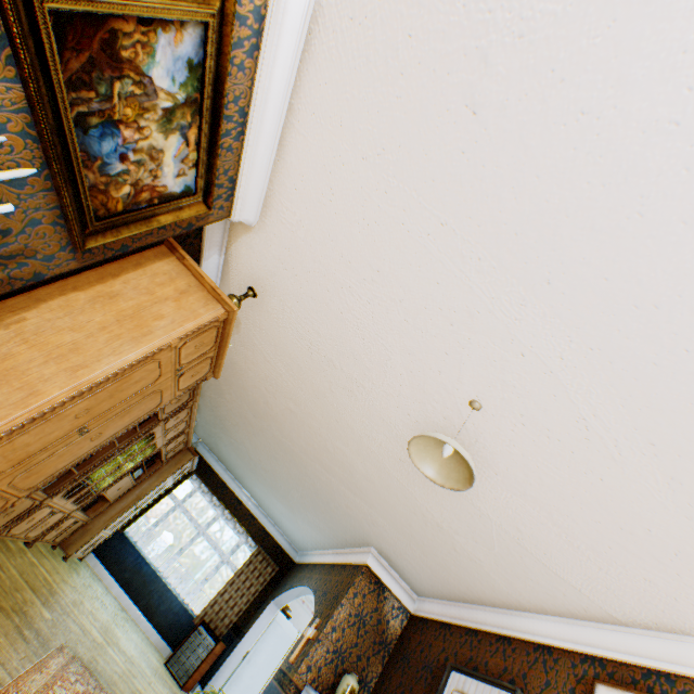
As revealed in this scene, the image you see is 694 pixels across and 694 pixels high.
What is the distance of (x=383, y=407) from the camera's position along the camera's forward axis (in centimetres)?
356

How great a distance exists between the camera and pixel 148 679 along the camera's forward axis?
510 centimetres

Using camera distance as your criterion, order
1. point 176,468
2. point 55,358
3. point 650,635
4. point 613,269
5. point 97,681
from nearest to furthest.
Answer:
point 613,269, point 55,358, point 650,635, point 97,681, point 176,468

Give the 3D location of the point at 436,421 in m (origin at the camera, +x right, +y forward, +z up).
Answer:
(0.82, 3.18, -0.68)

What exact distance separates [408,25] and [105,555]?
10.1 meters

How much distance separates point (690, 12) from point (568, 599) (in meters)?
4.26

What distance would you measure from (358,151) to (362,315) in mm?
1270

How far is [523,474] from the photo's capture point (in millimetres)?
2861

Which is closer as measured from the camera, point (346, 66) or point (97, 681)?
point (346, 66)

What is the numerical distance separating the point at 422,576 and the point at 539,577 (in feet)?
7.07

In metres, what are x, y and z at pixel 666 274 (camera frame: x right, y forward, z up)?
(1.52, 1.65, 0.34)

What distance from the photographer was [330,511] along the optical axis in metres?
6.07

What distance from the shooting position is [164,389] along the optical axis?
3424 mm

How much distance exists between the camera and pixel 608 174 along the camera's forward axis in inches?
62.7

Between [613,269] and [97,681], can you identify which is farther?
[97,681]

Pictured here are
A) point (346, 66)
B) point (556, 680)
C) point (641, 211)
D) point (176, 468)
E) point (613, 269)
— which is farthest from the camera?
point (176, 468)

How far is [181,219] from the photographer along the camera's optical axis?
8.52 feet

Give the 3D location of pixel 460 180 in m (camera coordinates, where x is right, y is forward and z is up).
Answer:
(0.65, 2.00, 0.96)

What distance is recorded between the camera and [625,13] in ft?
4.36

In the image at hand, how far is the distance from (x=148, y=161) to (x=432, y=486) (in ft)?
12.4

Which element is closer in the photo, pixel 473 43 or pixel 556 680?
pixel 473 43

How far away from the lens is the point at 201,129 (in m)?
2.18

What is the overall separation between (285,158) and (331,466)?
4.02 meters
